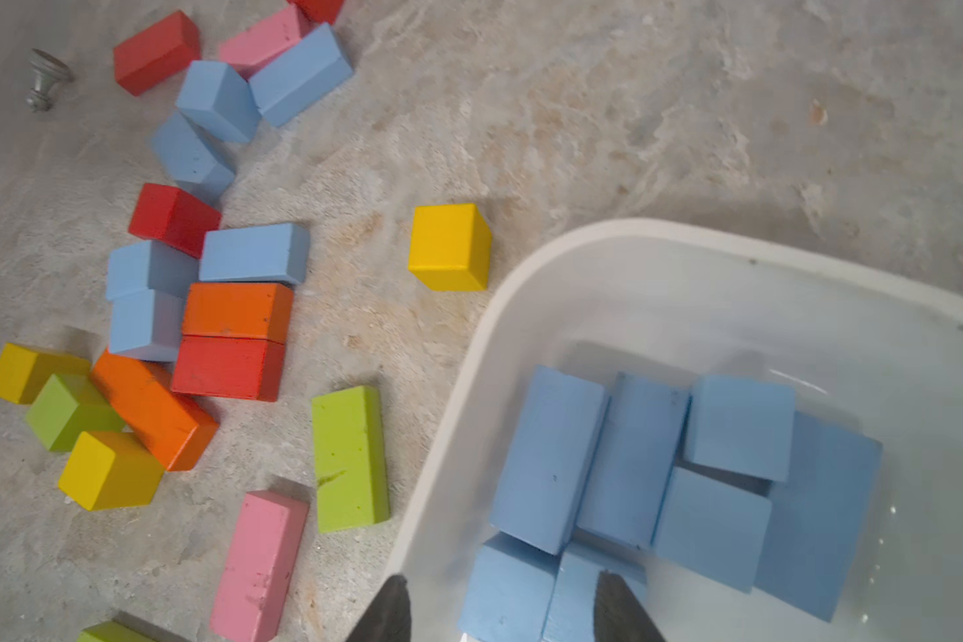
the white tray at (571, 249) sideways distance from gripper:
Right by 1in.
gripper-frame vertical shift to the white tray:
Up by 2in.
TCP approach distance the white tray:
3in.
